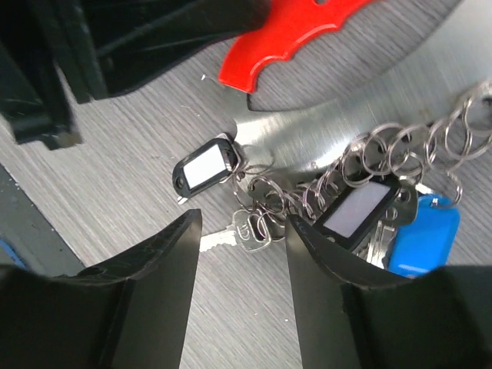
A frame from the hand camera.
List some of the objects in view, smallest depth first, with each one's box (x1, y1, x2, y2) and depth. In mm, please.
1. metal key ring: [444, 118, 473, 171], 124 mm
2. metal key ring: [431, 171, 463, 209], 127 mm
3. black key tag: [314, 175, 401, 252], 128 mm
4. silver key: [381, 181, 418, 228], 131 mm
5. metal key ring: [393, 151, 425, 184], 131 mm
6. metal key ring: [387, 125, 429, 178], 131 mm
7. metal blade red handle: [218, 0, 375, 93], 132 mm
8. blue key tag: [388, 194, 460, 278], 134 mm
9. metal key ring: [340, 134, 374, 188], 137 mm
10. silver key: [366, 221, 397, 269], 143 mm
11. metal key ring: [248, 176, 286, 214], 155 mm
12. black key tag: [172, 134, 241, 204], 164 mm
13. silver key: [200, 210, 271, 252], 171 mm

